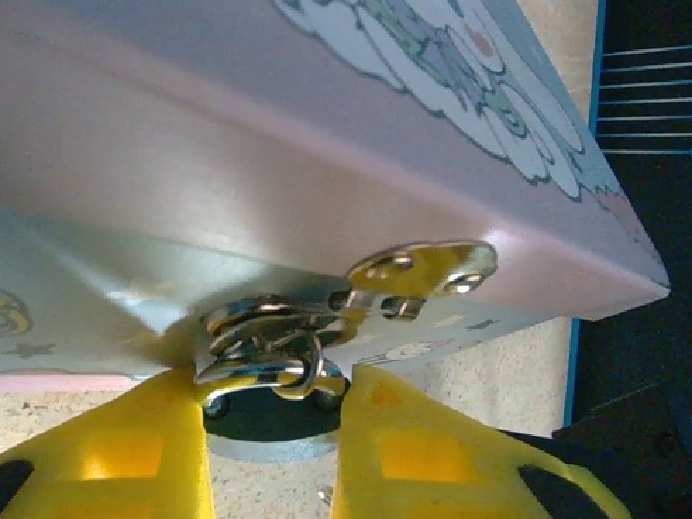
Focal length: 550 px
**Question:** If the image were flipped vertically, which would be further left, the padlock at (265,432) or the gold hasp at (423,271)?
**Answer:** the padlock

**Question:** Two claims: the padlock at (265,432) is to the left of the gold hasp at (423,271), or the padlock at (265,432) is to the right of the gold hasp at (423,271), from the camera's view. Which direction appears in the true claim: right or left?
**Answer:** left

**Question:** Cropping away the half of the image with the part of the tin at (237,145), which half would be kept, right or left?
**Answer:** right

